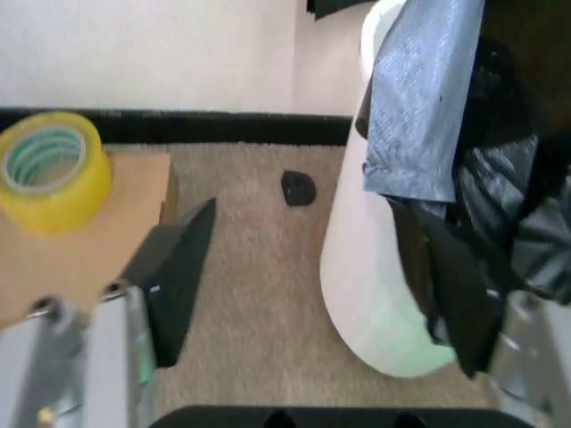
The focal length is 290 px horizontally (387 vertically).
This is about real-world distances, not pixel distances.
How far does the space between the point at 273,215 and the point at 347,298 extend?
182 millimetres

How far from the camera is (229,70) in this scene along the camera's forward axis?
0.454 meters

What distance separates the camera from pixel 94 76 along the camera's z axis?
1.400 feet

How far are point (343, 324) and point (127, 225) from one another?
29.1 cm

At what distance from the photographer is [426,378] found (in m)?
0.389

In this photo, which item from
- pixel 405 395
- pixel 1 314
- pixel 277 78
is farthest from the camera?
pixel 277 78

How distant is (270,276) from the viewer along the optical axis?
0.430m

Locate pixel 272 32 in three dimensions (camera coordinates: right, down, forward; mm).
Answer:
(-19, -204, 425)

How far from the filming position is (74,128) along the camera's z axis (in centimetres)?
37.1

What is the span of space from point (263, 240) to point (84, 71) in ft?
1.070

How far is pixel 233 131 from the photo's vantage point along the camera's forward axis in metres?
0.521

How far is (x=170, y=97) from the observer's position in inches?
18.48

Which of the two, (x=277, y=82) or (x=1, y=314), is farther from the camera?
(x=277, y=82)

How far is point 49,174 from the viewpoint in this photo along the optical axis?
38.2cm

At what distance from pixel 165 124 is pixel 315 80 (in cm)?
26.1

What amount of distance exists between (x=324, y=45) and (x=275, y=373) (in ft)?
1.204

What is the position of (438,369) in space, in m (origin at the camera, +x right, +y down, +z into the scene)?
(0.210, 0.158, 0.396)

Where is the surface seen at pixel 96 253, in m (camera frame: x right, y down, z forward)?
(-0.223, 0.033, 0.336)

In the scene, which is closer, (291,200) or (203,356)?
(203,356)

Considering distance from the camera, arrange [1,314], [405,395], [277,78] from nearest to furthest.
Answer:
[1,314]
[405,395]
[277,78]

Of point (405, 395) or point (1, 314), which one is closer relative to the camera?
point (1, 314)

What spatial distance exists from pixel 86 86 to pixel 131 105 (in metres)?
0.064

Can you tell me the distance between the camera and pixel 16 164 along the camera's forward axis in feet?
1.130
